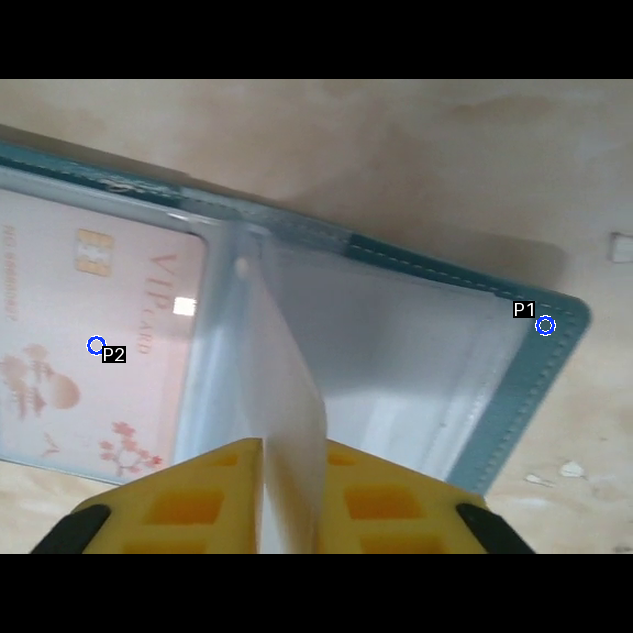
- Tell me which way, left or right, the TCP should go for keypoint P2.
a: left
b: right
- a
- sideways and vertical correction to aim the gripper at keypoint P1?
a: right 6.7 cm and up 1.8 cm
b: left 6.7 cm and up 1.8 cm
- a
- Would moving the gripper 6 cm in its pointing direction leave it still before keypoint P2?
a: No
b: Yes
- a
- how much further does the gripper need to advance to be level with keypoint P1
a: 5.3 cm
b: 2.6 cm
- b
